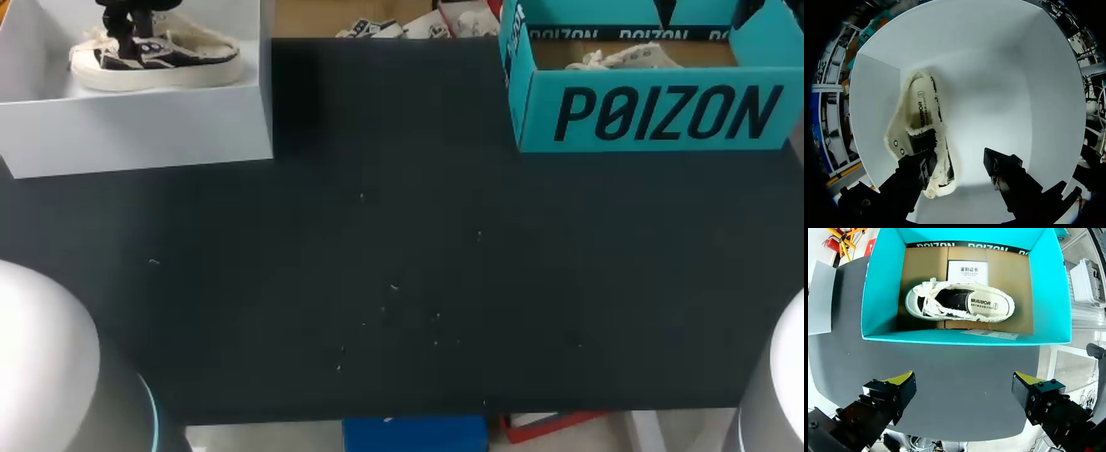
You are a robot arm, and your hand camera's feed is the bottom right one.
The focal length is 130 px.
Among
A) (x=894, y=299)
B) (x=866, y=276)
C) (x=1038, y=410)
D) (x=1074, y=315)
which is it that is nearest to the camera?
(x=1038, y=410)

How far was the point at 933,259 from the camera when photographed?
328mm

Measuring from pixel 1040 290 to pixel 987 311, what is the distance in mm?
159

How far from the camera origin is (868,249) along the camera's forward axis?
3.199 ft

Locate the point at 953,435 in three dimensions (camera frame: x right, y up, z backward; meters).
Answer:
(-0.019, -0.348, -0.388)

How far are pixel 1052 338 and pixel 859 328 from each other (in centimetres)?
56.4

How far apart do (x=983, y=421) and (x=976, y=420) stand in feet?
0.08

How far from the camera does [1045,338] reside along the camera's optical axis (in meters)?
0.26

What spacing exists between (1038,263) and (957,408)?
1.578 ft

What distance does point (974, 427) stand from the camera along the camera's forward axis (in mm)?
380

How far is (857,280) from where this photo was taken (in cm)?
34.9

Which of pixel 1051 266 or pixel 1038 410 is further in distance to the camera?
pixel 1051 266

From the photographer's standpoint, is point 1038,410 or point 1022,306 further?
point 1022,306

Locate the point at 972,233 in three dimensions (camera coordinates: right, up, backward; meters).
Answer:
(0.035, 0.269, -0.258)

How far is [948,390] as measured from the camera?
0.37m

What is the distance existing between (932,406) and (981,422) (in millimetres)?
167

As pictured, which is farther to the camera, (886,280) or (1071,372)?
(1071,372)

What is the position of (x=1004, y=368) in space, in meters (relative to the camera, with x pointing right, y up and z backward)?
(0.132, -0.081, -0.352)

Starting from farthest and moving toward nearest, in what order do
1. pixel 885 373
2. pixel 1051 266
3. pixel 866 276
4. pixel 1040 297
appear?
pixel 885 373
pixel 1040 297
pixel 1051 266
pixel 866 276

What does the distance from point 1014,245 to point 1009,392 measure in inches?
17.10

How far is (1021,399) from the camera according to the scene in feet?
0.30

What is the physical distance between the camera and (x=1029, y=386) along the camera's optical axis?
82mm

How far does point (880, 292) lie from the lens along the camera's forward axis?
247 millimetres
